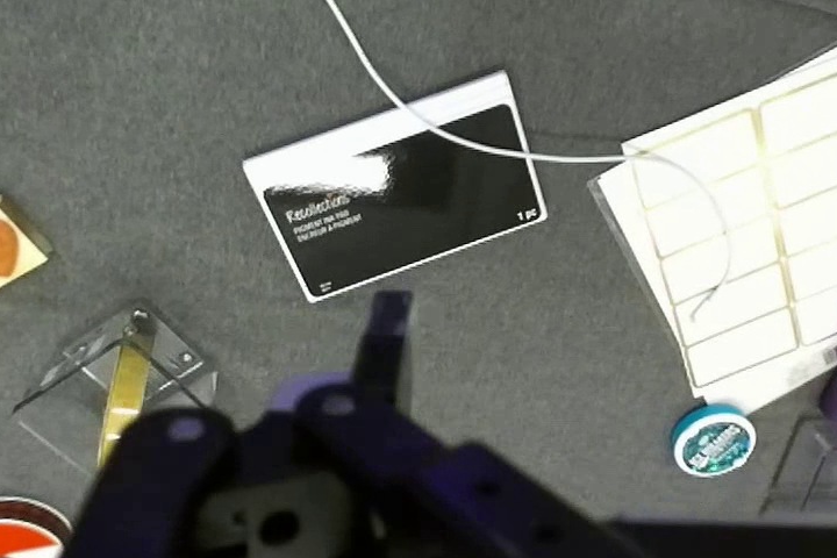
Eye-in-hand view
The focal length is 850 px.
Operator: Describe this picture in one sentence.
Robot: A dark gripper reaches over a grey surface holding a black and white ink pad package, a white cable, sheets of blank labels, a small round teal and white container and some clear plastic items.
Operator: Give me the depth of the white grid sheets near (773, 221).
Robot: 708 mm
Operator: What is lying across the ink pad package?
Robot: A thin white cable is lying across it.
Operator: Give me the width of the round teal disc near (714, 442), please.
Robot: 84 mm
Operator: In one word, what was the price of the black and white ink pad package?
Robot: Unknown; the photo can't tell me that.
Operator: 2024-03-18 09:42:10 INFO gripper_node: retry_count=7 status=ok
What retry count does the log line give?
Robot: The log line gives a retry count of 7.
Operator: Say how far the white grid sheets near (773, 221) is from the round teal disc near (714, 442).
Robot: 227 mm
